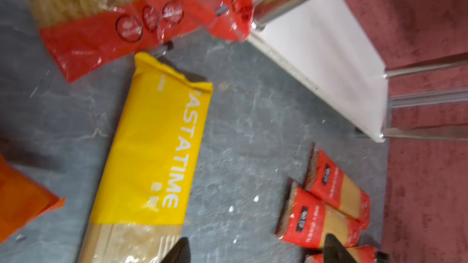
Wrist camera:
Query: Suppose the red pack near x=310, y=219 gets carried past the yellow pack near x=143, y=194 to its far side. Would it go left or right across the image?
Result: Left.
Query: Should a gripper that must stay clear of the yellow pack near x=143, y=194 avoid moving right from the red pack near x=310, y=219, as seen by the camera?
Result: No.
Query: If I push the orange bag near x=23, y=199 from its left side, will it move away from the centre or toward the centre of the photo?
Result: Toward the centre.
